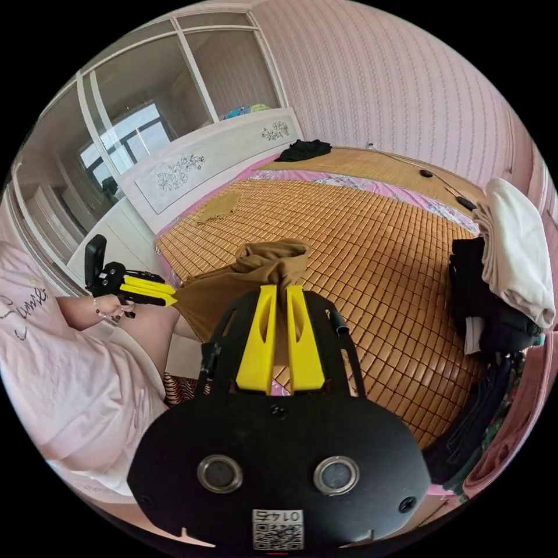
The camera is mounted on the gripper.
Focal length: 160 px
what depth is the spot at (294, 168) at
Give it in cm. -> 94.2
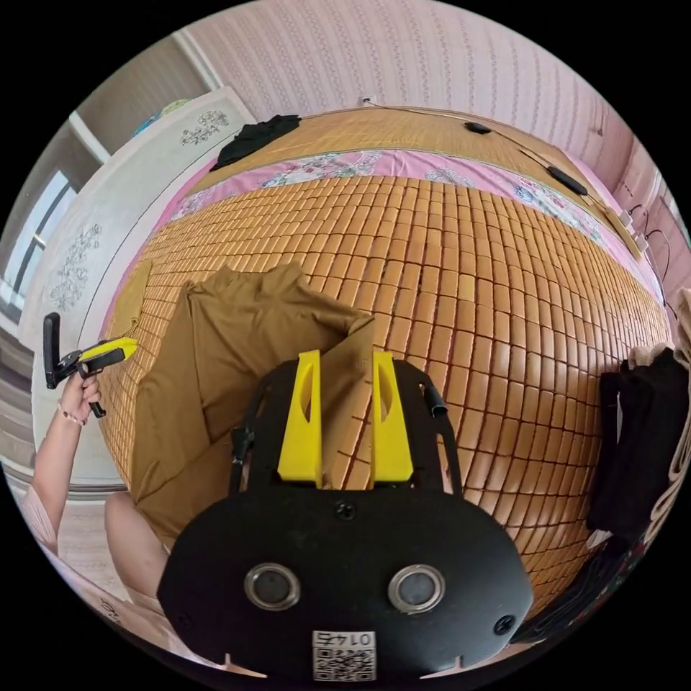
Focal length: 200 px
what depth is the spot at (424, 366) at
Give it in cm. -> 18.4
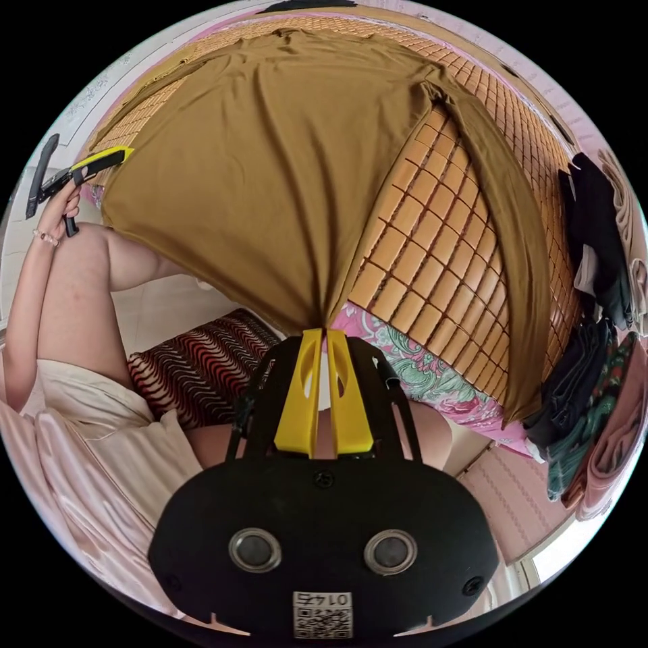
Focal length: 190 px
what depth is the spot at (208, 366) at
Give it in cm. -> 32.0
